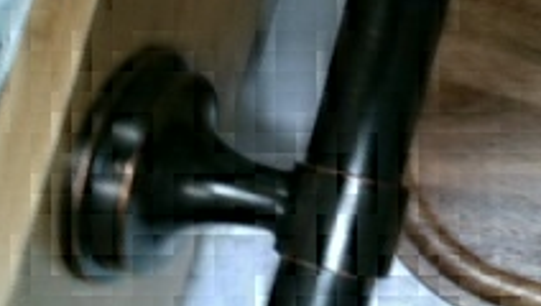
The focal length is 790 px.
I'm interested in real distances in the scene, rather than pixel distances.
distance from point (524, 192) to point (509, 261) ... 2.0 centimetres
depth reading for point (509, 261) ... 21.7 centimetres
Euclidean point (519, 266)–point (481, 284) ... 1.2 centimetres
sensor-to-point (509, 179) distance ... 21.7 centimetres
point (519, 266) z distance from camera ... 21.6 centimetres
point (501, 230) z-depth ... 21.7 centimetres
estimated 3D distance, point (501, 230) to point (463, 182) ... 1.7 centimetres
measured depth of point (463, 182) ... 22.1 centimetres
